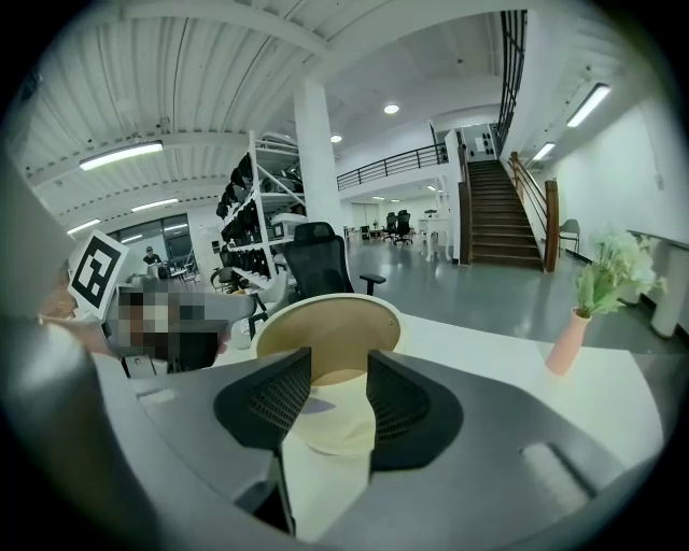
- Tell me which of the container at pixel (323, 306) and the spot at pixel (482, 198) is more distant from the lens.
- The spot at pixel (482, 198)
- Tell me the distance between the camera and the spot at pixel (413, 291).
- 1.84 metres
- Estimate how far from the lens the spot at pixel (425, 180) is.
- 4.50 metres
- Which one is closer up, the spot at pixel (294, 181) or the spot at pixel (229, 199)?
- The spot at pixel (294, 181)
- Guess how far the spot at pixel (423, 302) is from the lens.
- 1.57 metres
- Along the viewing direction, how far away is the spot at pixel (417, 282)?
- 2.04 metres
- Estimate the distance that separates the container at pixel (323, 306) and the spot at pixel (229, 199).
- 2.21 metres
